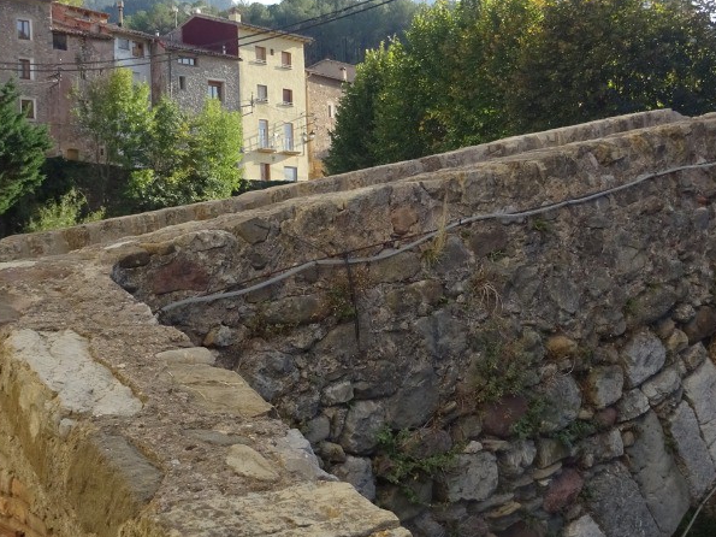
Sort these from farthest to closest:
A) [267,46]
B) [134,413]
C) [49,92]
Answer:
1. [267,46]
2. [49,92]
3. [134,413]

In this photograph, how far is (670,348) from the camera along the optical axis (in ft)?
15.2

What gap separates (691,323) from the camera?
474 centimetres

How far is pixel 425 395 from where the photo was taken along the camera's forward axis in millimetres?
3777

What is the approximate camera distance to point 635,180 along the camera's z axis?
15.0 ft

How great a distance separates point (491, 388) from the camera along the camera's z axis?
3934 millimetres

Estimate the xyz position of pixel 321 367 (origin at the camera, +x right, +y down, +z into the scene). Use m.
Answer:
(-0.12, 0.34, 3.56)

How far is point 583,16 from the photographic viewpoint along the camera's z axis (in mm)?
18433

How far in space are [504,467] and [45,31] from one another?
1396 inches

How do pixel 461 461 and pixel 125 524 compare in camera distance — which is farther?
pixel 461 461

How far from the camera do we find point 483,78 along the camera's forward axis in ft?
76.1

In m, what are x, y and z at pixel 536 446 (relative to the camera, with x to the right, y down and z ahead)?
(0.69, 0.69, 4.03)

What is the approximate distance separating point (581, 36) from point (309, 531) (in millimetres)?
17325

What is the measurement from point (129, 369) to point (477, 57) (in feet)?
70.9

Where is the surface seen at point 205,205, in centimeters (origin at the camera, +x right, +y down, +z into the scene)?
(-90, -37, 611)

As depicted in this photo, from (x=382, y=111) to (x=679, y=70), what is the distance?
1140 cm

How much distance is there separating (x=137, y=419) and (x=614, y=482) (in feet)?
7.65

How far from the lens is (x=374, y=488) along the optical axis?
359 centimetres

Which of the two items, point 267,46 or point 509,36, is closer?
point 509,36

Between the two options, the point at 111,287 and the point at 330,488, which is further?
the point at 111,287

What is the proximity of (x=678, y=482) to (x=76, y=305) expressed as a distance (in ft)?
8.85

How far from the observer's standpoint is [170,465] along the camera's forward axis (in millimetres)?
2412

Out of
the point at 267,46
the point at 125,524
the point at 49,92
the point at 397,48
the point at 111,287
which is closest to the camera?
the point at 125,524
